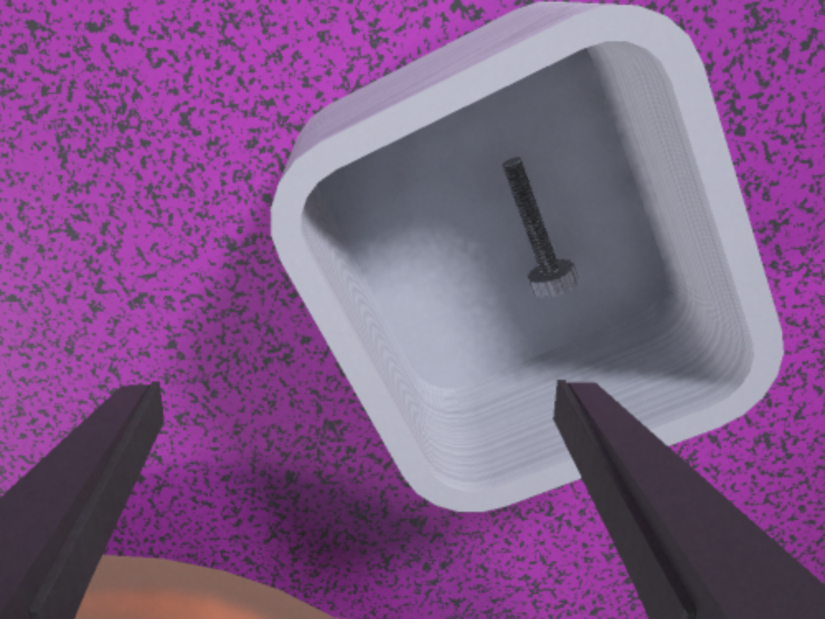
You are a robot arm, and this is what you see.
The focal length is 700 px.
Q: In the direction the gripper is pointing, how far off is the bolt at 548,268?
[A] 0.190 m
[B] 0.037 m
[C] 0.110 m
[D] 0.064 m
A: [C] 0.110 m
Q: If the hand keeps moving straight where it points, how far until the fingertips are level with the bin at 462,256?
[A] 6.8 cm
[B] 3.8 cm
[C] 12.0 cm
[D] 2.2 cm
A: [C] 12.0 cm
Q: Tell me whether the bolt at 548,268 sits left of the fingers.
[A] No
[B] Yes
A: [A] No
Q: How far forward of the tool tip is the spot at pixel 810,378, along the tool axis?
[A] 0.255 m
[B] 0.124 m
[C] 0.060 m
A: [B] 0.124 m
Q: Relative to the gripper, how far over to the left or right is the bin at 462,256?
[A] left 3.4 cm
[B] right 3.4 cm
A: [B] right 3.4 cm
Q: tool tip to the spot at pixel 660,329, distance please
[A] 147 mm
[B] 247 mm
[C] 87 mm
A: [A] 147 mm
